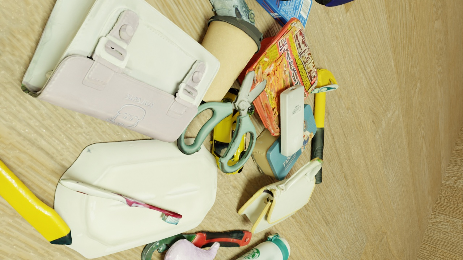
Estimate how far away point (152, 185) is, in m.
0.472
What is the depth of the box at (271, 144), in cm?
71.3
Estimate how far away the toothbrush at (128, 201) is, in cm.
43.2
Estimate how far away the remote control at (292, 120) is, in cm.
63.3
